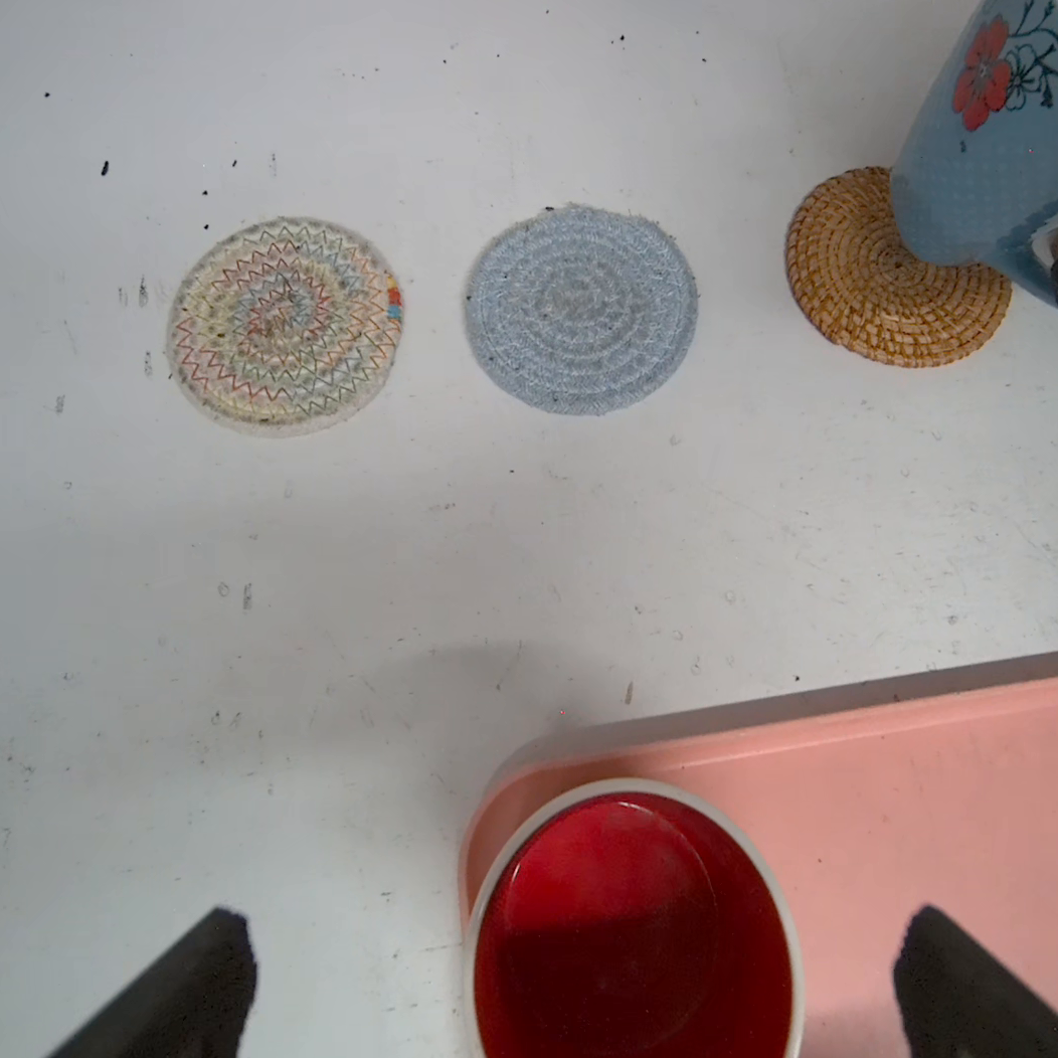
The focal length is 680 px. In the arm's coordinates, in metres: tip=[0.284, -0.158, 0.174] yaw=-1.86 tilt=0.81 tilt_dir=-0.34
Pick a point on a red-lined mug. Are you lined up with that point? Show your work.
Red-lined mug: at (637, 1005)
Spot straight below the gripper: (548, 861)
Offset right in the image ≈ 0.030 m
Offset up in the image ≈ -0.042 m
Image right, in the arm's axes = (cos(yaw), sin(yaw)) = (cos(-1.86), sin(-1.86)) = (-0.285, -0.958)
Image up, in the arm's axes = (-sin(yaw), cos(yaw)) = (0.958, -0.285)
Move = offset right × image right + offset up × image up = 0.030 × (-0.285, -0.958) + (-0.042) × (0.958, -0.285) = (-0.049, -0.017) m
New position = tip + move = (0.284, -0.158) + (-0.049, -0.017) = (0.235, -0.175) m
Distance to move = √((-0.049)² + (-0.017)²) = 0.052 m
Lined up (within 0.02 m)? 0.052 ≥ 0.02, so no
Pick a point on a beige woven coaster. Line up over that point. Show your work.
Beige woven coaster: at (898, 309)
Spot straight below the gripper: (548, 861)
Offset right in the image ≈ 0.164 m
Offset up in the image ≈ 0.222 m
Image right, in the arm's axes = (cos(yaw), sin(yaw)) = (cos(-1.86), sin(-1.86)) = (-0.285, -0.958)
Image up, in the arm's axes = (-sin(yaw), cos(yaw)) = (0.958, -0.285)
Move = offset right × image right + offset up × image up = 0.164 × (-0.285, -0.958) + 0.222 × (0.958, -0.285) = (0.166, -0.220) m
New position = tip + move = (0.284, -0.158) + (0.166, -0.220) = (0.450, -0.378) m
Distance to move = √(0.166² + (-0.220)²) = 0.276 m
Lined up before the move (within 0.02 m)? 0.276 ≥ 0.02, so no
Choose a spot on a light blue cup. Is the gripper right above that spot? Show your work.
Light blue cup: at (1046, 108)
Spot straight below the gripper: (548, 861)
Offset right in the image ≈ 0.154 m
Offset up in the image ≈ 0.210 m
Image right, in the arm's axes = (cos(yaw), sin(yaw)) = (cos(-1.86), sin(-1.86)) = (-0.285, -0.958)
Image up, in the arm's axes = (-sin(yaw), cos(yaw)) = (0.958, -0.285)
Move = offset right × image right + offset up × image up = 0.154 × (-0.285, -0.958) + 0.210 × (0.958, -0.285) = (0.157, -0.207) m
New position = tip + move = (0.284, -0.158) + (0.157, -0.207) = (0.441, -0.365) m
Distance to move = √(0.157² + (-0.207)²) = 0.260 m
Lined up (within 0.02 m)? 0.260 ≥ 0.02, so no
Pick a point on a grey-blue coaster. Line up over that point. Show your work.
Grey-blue coaster: at (583, 301)
Spot straight below the gripper: (548, 861)
Offset right in the image ≈ 0.017 m
Offset up in the image ≈ 0.224 m
Image right, in the arm's axes = (cos(yaw), sin(yaw)) = (cos(-1.86), sin(-1.86)) = (-0.285, -0.958)
Image up, in the arm's axes = (-sin(yaw), cos(yaw)) = (0.958, -0.285)
Move = offset right × image right + offset up × image up = 0.017 × (-0.285, -0.958) + 0.224 × (0.958, -0.285) = (0.210, -0.080) m
New position = tip + move = (0.284, -0.158) + (0.210, -0.080) = (0.494, -0.238) m
Distance to move = √(0.210² + (-0.080)²) = 0.225 m
Lined up before the move (within 0.02 m)? 0.225 ≥ 0.02, so no
